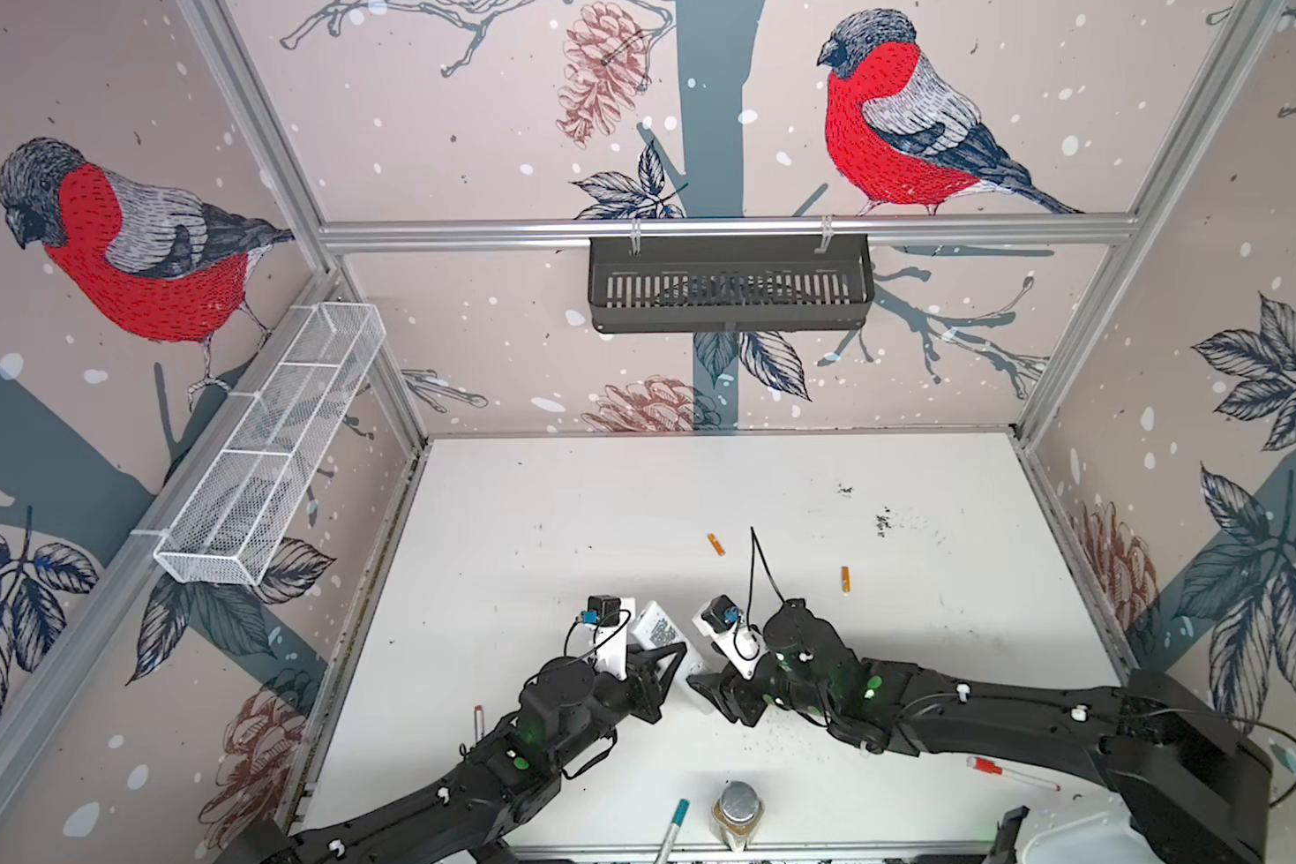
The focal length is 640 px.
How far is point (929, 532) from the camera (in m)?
1.099
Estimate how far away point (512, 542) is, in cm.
109.9
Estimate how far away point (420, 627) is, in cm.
99.5
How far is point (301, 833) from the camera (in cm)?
47.1
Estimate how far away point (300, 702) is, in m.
0.932
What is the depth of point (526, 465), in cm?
122.3
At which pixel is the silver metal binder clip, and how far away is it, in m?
(738, 807), 0.707 m
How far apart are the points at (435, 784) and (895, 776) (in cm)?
57.4
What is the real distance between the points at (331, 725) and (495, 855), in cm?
39.4
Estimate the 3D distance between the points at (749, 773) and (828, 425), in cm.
69.2
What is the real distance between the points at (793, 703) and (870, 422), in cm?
74.4
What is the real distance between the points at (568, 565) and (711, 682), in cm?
41.8
